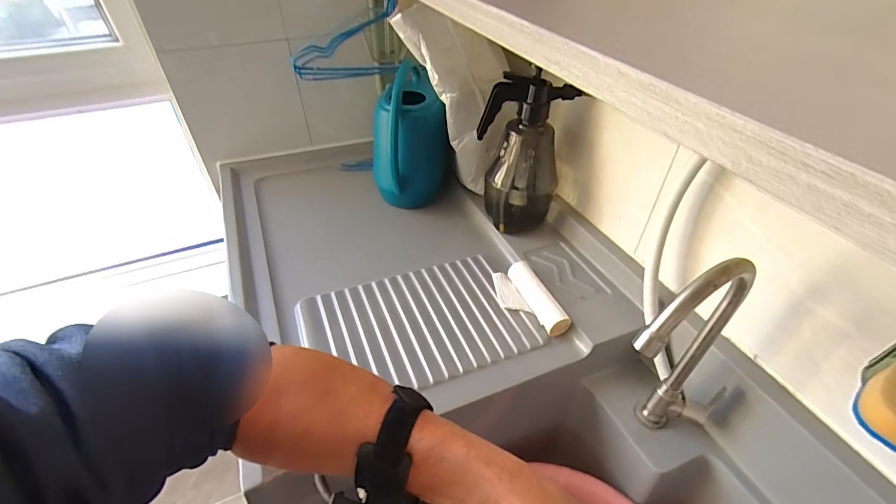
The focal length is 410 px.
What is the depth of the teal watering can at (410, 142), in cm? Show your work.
Endpoints: (411, 59), (410, 209)
True size ~ 27.9 cm
Size in the image = sqrt((411 - 410)**2 + (209 - 59)**2) = 150 px
Distance = focal length * true size / size in the image = 410 * 27.9 / 150 = 76.3 cm
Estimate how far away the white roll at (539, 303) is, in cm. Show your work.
Endpoints: (512, 263), (564, 333)
True size ~ 13.2 cm
Size in the image = sqrt((564 - 512)**2 + (333 - 263)**2) = 87 px
Distance = focal length * true size / size in the image = 410 * 13.2 / 87 = 62.2 cm
